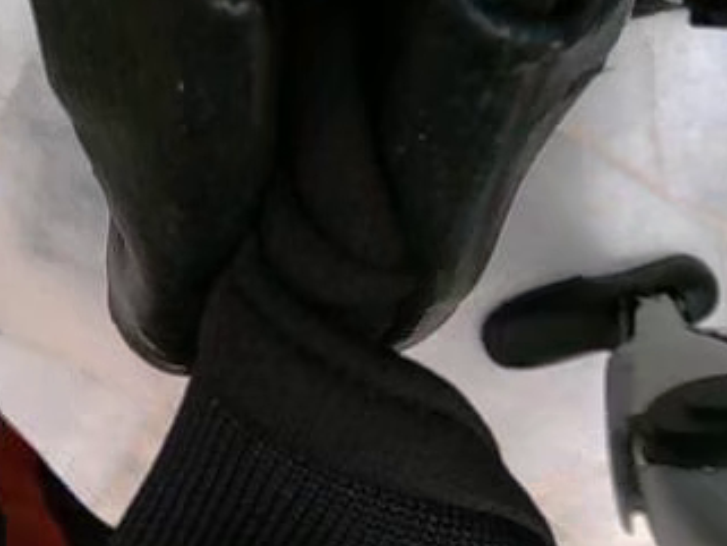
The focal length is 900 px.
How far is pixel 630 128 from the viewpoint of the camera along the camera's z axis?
0.75 meters

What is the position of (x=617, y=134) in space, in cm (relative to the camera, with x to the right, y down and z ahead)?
(19.2, -10.3, 75.4)

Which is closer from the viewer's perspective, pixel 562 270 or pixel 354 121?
pixel 354 121

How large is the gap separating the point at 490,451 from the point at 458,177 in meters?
0.02

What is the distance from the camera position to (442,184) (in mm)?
65

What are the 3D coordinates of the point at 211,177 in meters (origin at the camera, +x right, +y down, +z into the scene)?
(-0.011, -0.007, 0.065)

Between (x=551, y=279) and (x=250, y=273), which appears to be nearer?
(x=250, y=273)

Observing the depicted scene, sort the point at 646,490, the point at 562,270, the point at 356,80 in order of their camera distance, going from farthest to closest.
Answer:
the point at 562,270, the point at 646,490, the point at 356,80

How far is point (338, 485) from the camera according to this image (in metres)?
0.06

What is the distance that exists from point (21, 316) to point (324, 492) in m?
0.79

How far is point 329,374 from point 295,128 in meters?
0.02

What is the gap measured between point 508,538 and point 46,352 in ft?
2.62

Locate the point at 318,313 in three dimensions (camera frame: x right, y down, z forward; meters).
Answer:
(-0.004, 0.003, 0.069)

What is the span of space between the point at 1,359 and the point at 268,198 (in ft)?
2.65

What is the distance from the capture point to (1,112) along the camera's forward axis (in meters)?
0.75

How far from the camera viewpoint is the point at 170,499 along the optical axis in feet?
0.21

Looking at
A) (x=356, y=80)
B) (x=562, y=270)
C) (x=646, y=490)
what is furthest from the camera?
(x=562, y=270)

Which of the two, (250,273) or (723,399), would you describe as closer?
(250,273)

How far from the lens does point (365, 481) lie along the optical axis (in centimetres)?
6.5

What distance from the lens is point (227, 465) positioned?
0.209ft

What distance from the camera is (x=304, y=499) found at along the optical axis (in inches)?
2.50

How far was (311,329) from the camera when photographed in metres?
0.07

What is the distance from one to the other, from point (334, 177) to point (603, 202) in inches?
28.57
